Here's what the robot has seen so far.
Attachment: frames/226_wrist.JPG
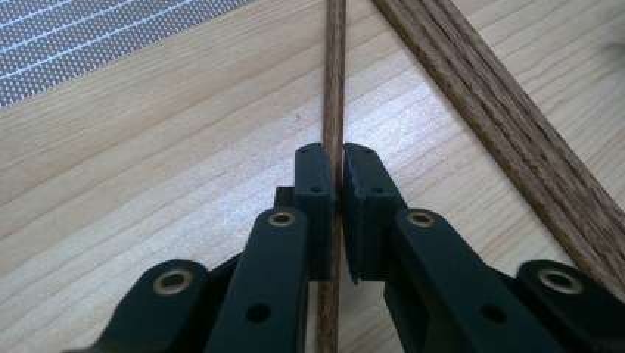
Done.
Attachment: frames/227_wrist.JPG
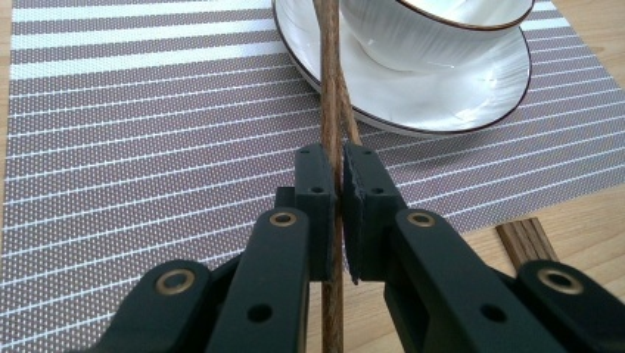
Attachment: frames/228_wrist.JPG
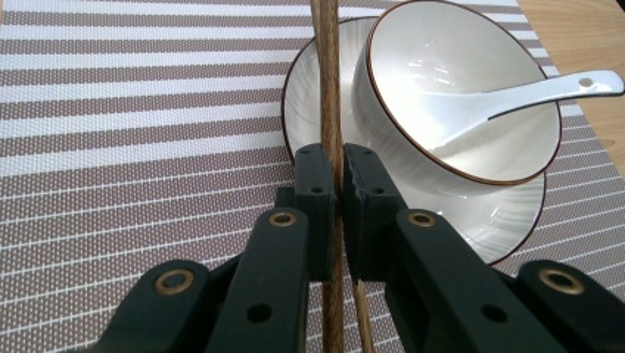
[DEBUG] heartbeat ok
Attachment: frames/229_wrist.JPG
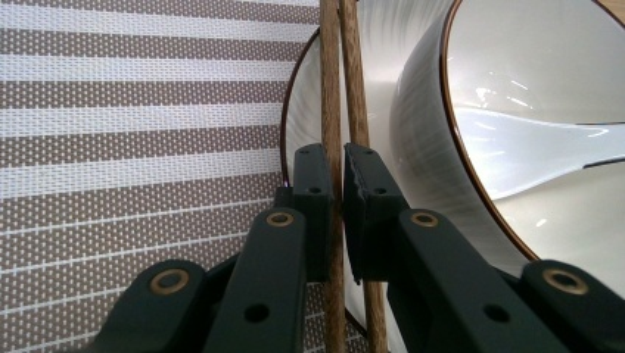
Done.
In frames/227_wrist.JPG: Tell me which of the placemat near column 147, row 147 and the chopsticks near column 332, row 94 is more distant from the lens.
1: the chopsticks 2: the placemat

2

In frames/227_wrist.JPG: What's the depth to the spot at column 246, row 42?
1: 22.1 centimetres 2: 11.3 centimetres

1

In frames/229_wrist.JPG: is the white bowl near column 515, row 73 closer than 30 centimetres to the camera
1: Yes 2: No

1

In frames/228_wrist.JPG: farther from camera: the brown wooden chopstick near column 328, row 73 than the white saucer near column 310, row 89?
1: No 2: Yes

1

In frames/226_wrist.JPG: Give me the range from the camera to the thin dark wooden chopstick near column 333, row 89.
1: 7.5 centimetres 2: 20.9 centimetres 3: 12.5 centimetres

3

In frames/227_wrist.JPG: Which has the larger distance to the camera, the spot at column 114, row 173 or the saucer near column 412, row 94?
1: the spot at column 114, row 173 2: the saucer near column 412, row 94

2

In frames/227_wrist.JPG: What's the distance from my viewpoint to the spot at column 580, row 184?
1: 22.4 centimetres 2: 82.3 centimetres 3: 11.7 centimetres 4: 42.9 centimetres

1

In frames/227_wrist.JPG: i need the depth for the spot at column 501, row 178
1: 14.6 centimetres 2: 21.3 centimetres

2

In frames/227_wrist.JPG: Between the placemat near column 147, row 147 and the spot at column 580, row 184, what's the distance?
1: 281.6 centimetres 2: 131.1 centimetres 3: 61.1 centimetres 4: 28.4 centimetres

4

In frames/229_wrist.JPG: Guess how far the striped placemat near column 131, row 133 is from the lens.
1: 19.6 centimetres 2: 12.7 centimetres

2

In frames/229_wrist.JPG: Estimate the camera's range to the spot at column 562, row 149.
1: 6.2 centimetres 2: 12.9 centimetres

2

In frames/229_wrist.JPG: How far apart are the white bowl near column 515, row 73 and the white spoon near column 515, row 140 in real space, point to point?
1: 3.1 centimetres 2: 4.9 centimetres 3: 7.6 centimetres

1

